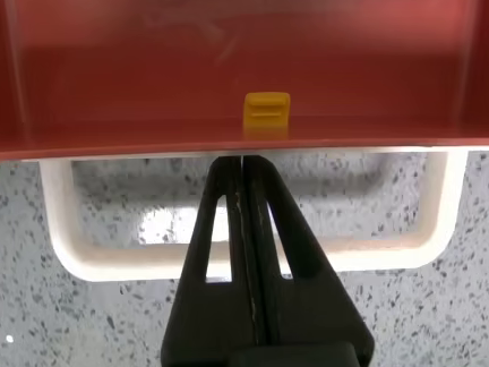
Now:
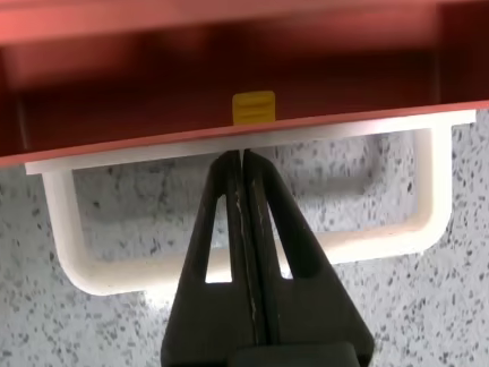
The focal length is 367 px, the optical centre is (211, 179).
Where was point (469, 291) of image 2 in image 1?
[475, 198]
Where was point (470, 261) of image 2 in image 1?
[482, 165]
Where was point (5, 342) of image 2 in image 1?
out of view
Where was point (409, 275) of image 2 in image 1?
[416, 174]
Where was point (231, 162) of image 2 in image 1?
on the gripper
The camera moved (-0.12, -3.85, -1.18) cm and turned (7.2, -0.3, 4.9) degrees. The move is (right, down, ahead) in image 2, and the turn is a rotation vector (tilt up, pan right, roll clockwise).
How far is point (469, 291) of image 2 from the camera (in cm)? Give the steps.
Match in image 1: (475, 198)
Lens distortion: small
Without the rotation = (475, 198) rotated by (-7.2, 0.3, -4.9) degrees = (483, 222)
Disparity in y = 222 - 291 = -69 px
Pixels from centre = 222 - 179 = 43 px
Depth = (focal length × move down - pixels from centre × move ahead) / disparity = (367 × (-3.85) - 43 × (-1.18)) / (-69) = (-1412.95 - (-50.74)) / (-69) = -1362.21 / (-69) = 19.7 cm
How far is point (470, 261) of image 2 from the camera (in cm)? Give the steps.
Match in image 1: (482, 165)
Lens distortion: small
Without the rotation = (482, 165) rotated by (-7.2, 0.3, -4.9) degrees = (485, 188)
Disparity in y = 188 - 261 = -73 px
Pixels from centre = 188 - 179 = 9 px
Depth = (focal length × move down - pixels from centre × move ahead) / disparity = (367 × (-3.85) - 9 × (-1.18)) / (-73) = (-1412.95 - (-10.62)) / (-73) = -1402.33 / (-73) = 19.2 cm
